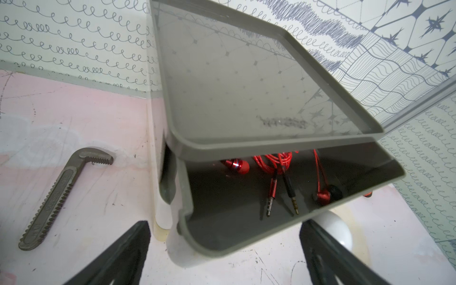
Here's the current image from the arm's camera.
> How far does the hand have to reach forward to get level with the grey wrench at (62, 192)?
Approximately 0.091 m.
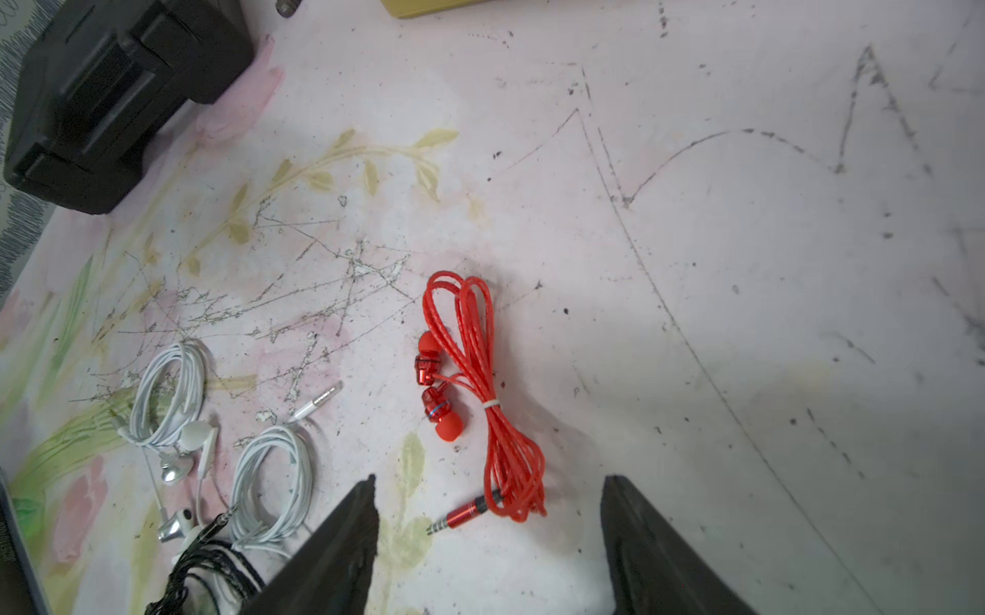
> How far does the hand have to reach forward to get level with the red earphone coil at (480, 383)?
Approximately 0.048 m.
